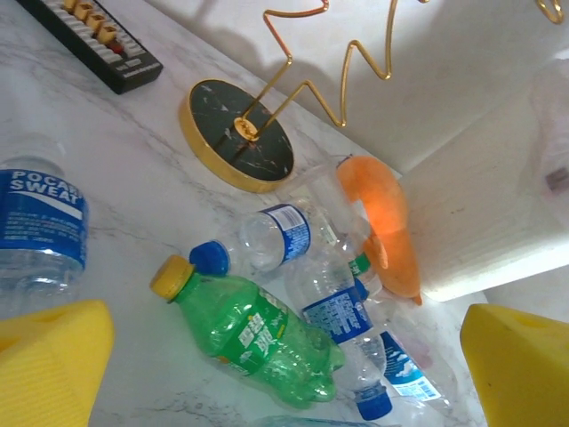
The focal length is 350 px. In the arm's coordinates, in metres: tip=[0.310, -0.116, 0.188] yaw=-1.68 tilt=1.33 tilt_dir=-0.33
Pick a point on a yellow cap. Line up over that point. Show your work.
Yellow cap: pixel (174, 273)
Spot straight below the gripper: (84, 420)
Offset right in the image ≈ 0.014 m
Offset up in the image ≈ 0.082 m
Image right, in the arm's axes = (cos(yaw), sin(yaw)) = (cos(-1.68), sin(-1.68)) = (-0.109, -0.994)
Image up, in the arm's axes = (-sin(yaw), cos(yaw)) = (0.994, -0.109)
Move = offset right · image right + offset up · image up = 0.014 · (-0.109, -0.994) + 0.082 · (0.994, -0.109) = (0.080, -0.023) m
New position = tip + move = (0.310, -0.116) + (0.080, -0.023) = (0.390, -0.139) m
Length of the move = √(0.080² + (-0.023)²) = 0.083 m
Lined up already (within 0.02 m)? 0.083 ≥ 0.02, so no
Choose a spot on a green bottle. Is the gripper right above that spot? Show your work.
Green bottle: pixel (242, 326)
Spot straight below the gripper: (84, 420)
Offset right in the image ≈ 0.066 m
Offset up in the image ≈ 0.058 m
Image right, in the arm's axes = (cos(yaw), sin(yaw)) = (cos(-1.68), sin(-1.68)) = (-0.109, -0.994)
Image up, in the arm's axes = (-sin(yaw), cos(yaw)) = (0.994, -0.109)
Move = offset right · image right + offset up · image up = 0.066 · (-0.109, -0.994) + 0.058 · (0.994, -0.109) = (0.050, -0.072) m
New position = tip + move = (0.310, -0.116) + (0.050, -0.072) = (0.360, -0.188) m
Length of the move = √(0.050² + (-0.072)²) = 0.088 m
Lined up (within 0.02 m)? 0.088 ≥ 0.02, so no
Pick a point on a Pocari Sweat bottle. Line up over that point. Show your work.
Pocari Sweat bottle: pixel (42, 208)
Spot straight below the gripper: (84, 420)
Offset right in the image ≈ -0.070 m
Offset up in the image ≈ 0.077 m
Image right, in the arm's axes = (cos(yaw), sin(yaw)) = (cos(-1.68), sin(-1.68)) = (-0.109, -0.994)
Image up, in the arm's axes = (-sin(yaw), cos(yaw)) = (0.994, -0.109)
Move = offset right · image right + offset up · image up = -0.070 · (-0.109, -0.994) + 0.077 · (0.994, -0.109) = (0.084, 0.061) m
New position = tip + move = (0.310, -0.116) + (0.084, 0.061) = (0.394, -0.055) m
Length of the move = √(0.084² + 0.061²) = 0.104 m
Lined up already (within 0.02 m)? 0.104 ≥ 0.02, so no
